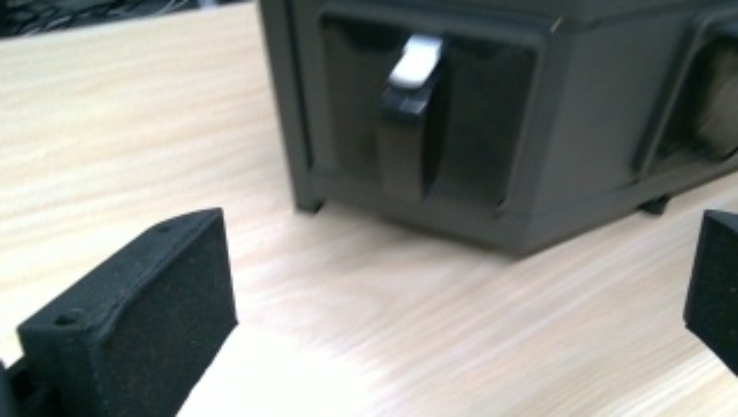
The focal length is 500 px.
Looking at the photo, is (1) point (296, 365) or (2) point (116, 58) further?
(2) point (116, 58)

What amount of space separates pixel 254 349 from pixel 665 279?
182 millimetres

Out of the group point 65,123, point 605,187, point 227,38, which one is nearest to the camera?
point 605,187

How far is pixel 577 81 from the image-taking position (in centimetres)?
17.1

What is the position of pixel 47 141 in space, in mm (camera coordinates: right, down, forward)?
(-185, -39, 306)

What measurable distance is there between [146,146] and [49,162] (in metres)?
0.049

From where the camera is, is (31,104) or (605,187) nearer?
(605,187)

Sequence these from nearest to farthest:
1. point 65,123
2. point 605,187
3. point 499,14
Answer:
1. point 499,14
2. point 605,187
3. point 65,123

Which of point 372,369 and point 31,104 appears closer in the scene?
point 372,369

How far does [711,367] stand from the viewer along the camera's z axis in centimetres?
18.5

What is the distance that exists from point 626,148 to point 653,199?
0.054 meters

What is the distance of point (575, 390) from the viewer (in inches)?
7.11

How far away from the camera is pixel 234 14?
1.468ft

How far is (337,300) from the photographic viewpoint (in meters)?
0.212

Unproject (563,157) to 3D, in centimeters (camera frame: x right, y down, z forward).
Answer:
(7.8, -2.0, 19.4)

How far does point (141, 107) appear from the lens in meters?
0.334

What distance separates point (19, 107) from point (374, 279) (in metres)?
0.269

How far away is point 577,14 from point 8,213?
27.1 centimetres

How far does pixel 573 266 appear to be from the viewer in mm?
225

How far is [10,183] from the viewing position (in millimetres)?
277

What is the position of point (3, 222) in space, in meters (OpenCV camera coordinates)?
(-0.173, 0.007, 0.254)

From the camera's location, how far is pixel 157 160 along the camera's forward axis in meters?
0.290

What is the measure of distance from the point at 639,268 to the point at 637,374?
2.29 inches
